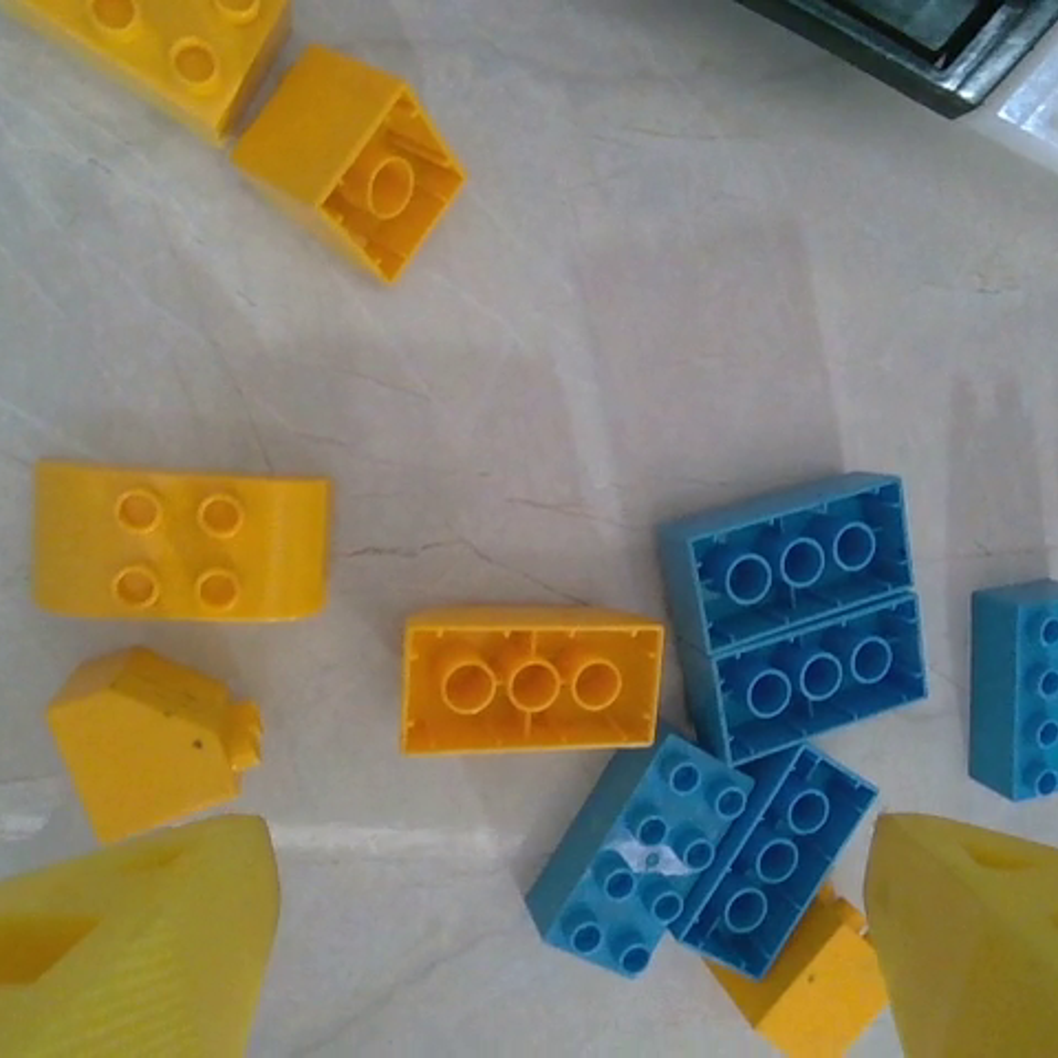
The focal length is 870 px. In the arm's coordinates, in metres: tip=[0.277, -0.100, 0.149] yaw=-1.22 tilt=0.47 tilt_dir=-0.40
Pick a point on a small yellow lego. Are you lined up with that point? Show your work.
Small yellow lego: pixel (501, 677)
Spot straight below the gripper: (407, 631)
Offset right in the picture ≈ 0.022 m
Offset up in the picture ≈ -0.012 m
Picture right, in the arm's axes = (cos(yaw), sin(yaw)) = (cos(-1.22), sin(-1.22)) = (0.344, -0.939)
Picture up, in the arm's axes = (-sin(yaw), cos(yaw)) = (0.939, 0.344)
Move = offset right × picture right + offset up × picture up = 0.022 × (0.344, -0.939) + (-0.012) × (0.939, 0.344) = (-0.004, -0.025) m
Target = tip + move = (0.277, -0.100) + (-0.004, -0.025) = (0.273, -0.125) m
Distance to move = √((-0.004)² + (-0.025)²) = 0.025 m
Lined up (within 0.02 m)? 0.025 ≥ 0.02, so no
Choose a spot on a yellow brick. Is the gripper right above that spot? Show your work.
Yellow brick: pixel (139, 545)
Spot straight below the gripper: (407, 631)
Offset right in the picture ≈ -0.055 m
Offset up in the picture ≈ 0.023 m
Picture right, in the arm's axes = (cos(yaw), sin(yaw)) = (cos(-1.22), sin(-1.22)) = (0.344, -0.939)
Picture up, in the arm's axes = (-sin(yaw), cos(yaw)) = (0.939, 0.344)
Move = offset right × picture right + offset up × picture up = -0.055 × (0.344, -0.939) + 0.023 × (0.939, 0.344) = (0.003, 0.060) m
Target = tip + move = (0.277, -0.100) + (0.003, 0.060) = (0.280, -0.040) m
Distance to move = √(0.003² + 0.060²) = 0.060 m
Lined up (within 0.02 m)? 0.060 ≥ 0.02, so no
